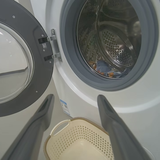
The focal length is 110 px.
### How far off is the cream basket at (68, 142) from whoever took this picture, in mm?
537 mm from the camera.

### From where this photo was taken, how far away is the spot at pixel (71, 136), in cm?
54.4 cm, roughly.

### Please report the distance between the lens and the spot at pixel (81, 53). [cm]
About 53.8 cm.

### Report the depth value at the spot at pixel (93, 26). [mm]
The depth is 711 mm.

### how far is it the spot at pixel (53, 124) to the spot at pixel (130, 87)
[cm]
~55.7 cm

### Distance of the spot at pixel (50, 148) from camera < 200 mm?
no

